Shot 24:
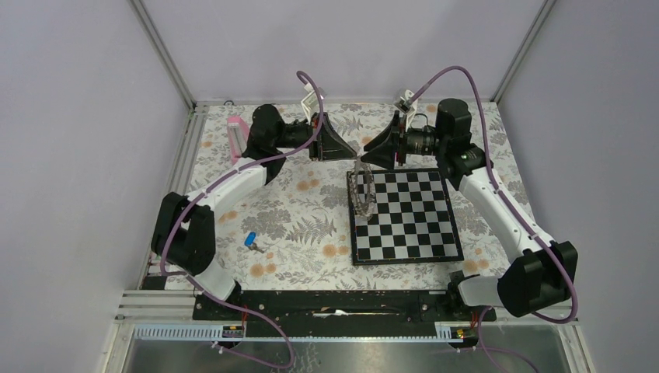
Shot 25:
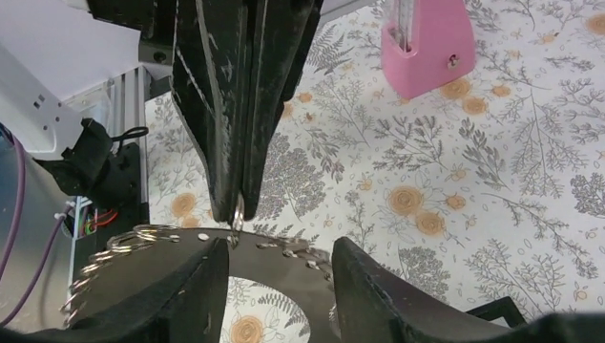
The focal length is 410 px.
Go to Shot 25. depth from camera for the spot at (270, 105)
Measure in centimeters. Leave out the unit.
15.1
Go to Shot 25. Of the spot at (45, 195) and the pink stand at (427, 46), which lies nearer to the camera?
pink stand at (427, 46)
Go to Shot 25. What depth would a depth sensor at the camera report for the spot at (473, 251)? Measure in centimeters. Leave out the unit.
43.5
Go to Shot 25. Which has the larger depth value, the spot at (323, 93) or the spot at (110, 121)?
spot at (110, 121)
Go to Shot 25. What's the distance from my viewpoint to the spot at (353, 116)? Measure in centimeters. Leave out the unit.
58.5
